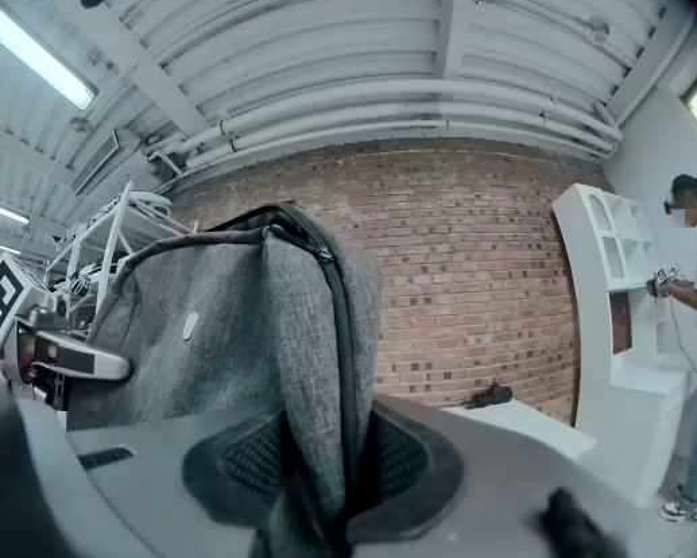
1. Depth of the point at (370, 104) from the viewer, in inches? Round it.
45
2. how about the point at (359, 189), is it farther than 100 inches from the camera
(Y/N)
N
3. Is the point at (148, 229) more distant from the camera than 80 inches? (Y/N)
N
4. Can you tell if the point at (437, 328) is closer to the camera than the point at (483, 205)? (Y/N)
Y
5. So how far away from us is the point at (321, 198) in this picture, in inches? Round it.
54
